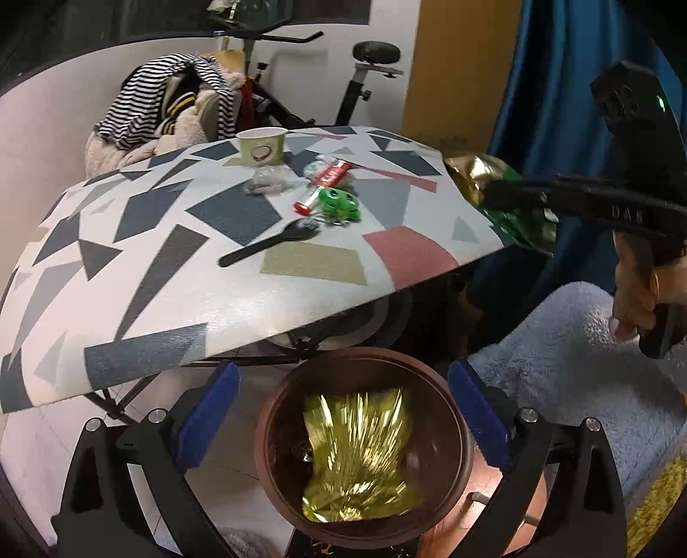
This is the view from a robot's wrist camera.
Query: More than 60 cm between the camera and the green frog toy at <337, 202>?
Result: No.
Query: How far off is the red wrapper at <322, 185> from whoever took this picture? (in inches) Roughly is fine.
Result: 11 in.
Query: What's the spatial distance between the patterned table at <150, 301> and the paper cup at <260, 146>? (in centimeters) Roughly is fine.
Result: 30 cm.
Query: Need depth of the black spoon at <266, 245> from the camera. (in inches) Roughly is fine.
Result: 9 in.
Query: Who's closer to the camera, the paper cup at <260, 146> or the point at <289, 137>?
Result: The paper cup at <260, 146>.
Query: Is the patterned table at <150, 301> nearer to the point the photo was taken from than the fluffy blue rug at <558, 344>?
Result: Yes.
